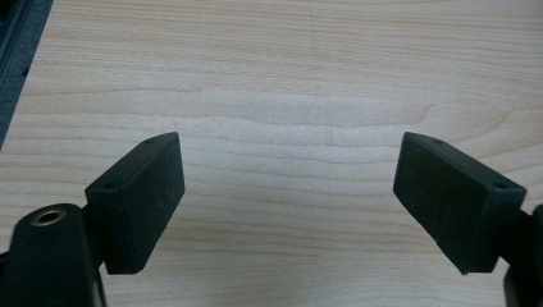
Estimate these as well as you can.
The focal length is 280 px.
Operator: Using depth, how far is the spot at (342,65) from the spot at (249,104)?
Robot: Approximately 0.063 m
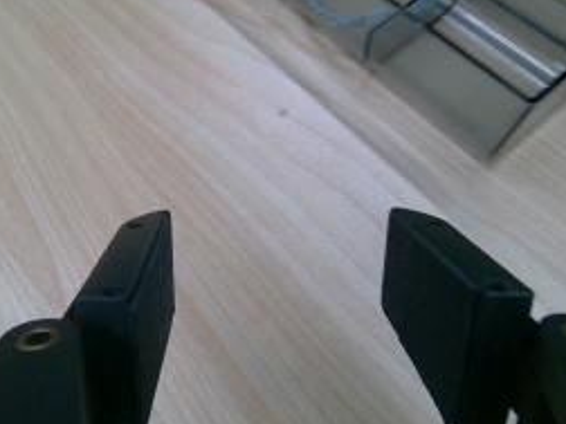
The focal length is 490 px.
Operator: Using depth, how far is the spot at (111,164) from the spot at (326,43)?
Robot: Approximately 0.106 m
